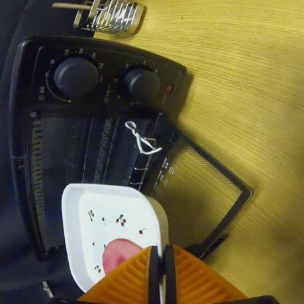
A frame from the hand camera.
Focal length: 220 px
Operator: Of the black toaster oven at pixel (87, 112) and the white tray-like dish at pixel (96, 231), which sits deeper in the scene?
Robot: Farther: the white tray-like dish
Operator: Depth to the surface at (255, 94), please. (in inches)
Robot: I'd say 7.9 in.
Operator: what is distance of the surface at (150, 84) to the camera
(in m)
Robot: It's 0.201 m away.
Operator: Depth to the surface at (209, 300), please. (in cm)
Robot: About 7.2 cm from the camera.
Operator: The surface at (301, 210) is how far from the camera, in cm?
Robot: Maybe 17.0 cm.
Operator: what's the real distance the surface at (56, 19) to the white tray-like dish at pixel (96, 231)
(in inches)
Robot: ~28.4 in
